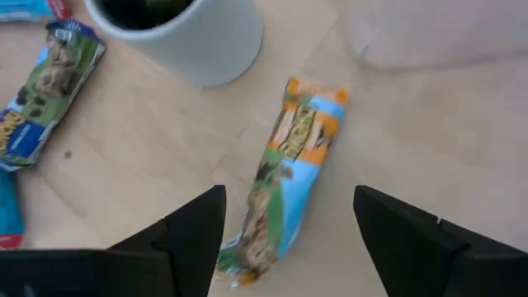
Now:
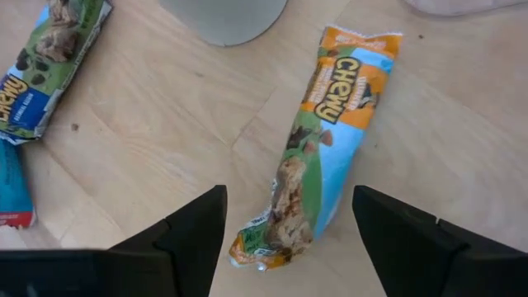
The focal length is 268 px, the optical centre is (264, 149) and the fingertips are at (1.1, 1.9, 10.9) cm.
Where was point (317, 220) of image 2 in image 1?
[280, 243]
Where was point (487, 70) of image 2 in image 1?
[421, 116]
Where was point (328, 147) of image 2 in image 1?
[289, 180]
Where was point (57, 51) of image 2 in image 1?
[54, 88]
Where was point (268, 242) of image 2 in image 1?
[239, 262]
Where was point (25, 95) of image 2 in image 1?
[23, 126]
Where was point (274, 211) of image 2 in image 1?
[243, 235]
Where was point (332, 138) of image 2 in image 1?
[293, 173]
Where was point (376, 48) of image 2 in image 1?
[329, 97]
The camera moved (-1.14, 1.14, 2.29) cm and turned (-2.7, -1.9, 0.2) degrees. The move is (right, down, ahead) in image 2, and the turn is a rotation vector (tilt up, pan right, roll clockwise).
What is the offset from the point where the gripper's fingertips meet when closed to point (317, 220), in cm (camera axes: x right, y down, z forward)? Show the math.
Match in image 1: (280, 243)
Lens distortion: small
Corrected for the turn = (280, 243) rotated by (2.7, 1.9, -0.2) degrees = (289, 229)
Parallax in x = 289 - 317 = -28 px
Pixels from centre = 289 - 264 = 25 px
Depth = (focal length × move right - pixels from centre × move ahead) / parallax = (268 × (-1.14) - 25 × 2.29) / (-28) = (-305.52 - 57.25) / (-28) = -362.77 / (-28) = 13.0 cm
Right of the camera = (x - centre x) × depth / focal length = (317 - 264) × 13.0 / 268 = 2.6 cm
Down from the camera = (y - centre y) × depth / focal length = (220 - 149) × 13.0 / 268 = 3.4 cm
From the fingertips = (right, down, depth) - fingertips = (2.6, 3.4, 13.0) - (1.1, 1.9, 10.9) = (1.5, 1.5, 2.1) cm
Between the fingers? no
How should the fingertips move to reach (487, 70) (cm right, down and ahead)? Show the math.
Match in image 1: (421, 116)
Lens distortion: small
Corrected for the turn = (421, 116) rotated by (2.7, 1.9, -0.2) degrees = (434, 102)
Parallax in x = 434 - 487 = -53 px
Pixels from centre = 434 - 264 = 170 px
Depth = (focal length × move right - pixels from centre × move ahead) / parallax = (268 × (-1.14) - 170 × 2.29) / (-53) = (-305.52 - 389.3) / (-53) = -694.82 / (-53) = 13.1 cm
Right of the camera ≈ 11.1 cm
Down from the camera ≈ -3.9 cm
From the fingertips = (right, down, depth) - fingertips = (11.1, -3.9, 13.1) - (1.1, 1.9, 10.9) = (10.0, -5.8, 2.2) cm
Between the fingers? no
